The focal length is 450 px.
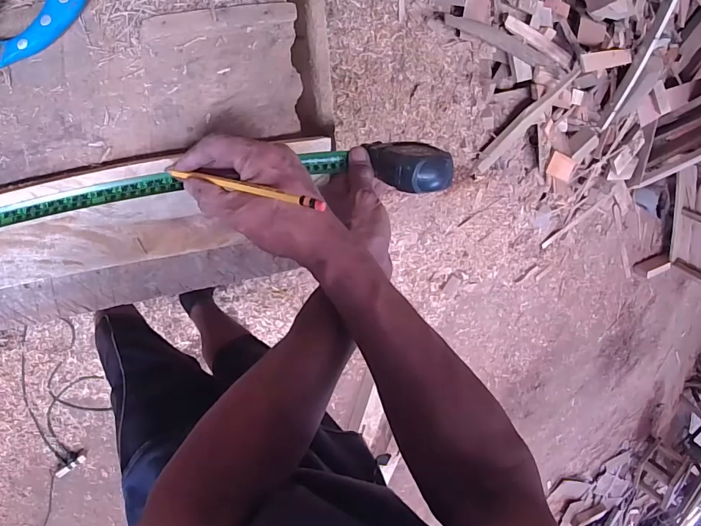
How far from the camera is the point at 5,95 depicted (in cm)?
32.4

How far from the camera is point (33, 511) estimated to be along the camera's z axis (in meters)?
1.150

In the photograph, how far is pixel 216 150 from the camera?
35.4cm

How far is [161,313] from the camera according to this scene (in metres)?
1.191

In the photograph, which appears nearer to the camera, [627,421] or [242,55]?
[242,55]

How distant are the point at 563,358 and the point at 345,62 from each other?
1.761 metres

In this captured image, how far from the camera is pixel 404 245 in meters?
1.396

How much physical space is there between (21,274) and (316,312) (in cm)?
30.7

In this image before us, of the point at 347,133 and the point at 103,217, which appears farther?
the point at 347,133

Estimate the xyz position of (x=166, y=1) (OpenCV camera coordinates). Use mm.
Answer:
(-160, -265, 362)

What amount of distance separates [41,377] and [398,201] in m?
1.163

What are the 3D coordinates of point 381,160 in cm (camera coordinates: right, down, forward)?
(3.5, -10.6, 46.3)

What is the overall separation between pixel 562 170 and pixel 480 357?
85.0 centimetres

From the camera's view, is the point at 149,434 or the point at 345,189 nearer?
the point at 345,189

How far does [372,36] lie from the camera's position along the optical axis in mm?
902

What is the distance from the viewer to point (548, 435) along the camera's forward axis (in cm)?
216.8

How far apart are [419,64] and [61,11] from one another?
2.598 feet

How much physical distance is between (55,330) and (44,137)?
3.177ft

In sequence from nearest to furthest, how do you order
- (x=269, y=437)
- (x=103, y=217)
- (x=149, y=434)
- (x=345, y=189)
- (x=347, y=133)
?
(x=269, y=437) → (x=103, y=217) → (x=345, y=189) → (x=149, y=434) → (x=347, y=133)

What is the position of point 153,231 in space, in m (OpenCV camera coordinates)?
(-0.196, -0.035, 0.420)

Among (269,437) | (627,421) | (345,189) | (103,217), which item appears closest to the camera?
(269,437)

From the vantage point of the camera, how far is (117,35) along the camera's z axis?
35.7cm

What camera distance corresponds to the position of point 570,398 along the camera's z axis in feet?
7.001
